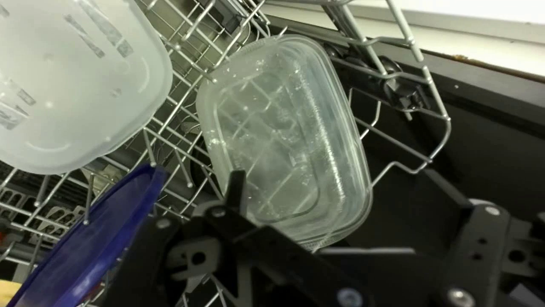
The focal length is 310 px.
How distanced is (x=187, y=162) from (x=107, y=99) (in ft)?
0.516

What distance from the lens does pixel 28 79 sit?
7.66 inches

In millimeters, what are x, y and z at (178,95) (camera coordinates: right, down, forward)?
(-108, -66, 351)

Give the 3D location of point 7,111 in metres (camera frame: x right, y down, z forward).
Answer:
(-0.164, -0.026, 0.192)

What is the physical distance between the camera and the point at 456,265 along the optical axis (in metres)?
0.080

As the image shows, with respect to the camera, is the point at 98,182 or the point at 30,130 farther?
the point at 98,182

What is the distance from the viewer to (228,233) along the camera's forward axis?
104 mm

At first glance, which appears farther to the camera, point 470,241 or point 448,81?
point 448,81

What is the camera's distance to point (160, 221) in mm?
107

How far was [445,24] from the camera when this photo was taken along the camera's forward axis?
305 millimetres

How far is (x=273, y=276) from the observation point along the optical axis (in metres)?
0.081

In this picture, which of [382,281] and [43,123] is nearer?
[382,281]

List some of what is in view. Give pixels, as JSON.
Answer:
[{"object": "bowl", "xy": [273, 136]}]

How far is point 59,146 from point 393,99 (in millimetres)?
264

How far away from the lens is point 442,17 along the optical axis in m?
0.303

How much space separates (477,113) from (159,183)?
273 millimetres

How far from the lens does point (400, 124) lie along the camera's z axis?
33.0cm

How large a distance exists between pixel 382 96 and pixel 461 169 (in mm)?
102
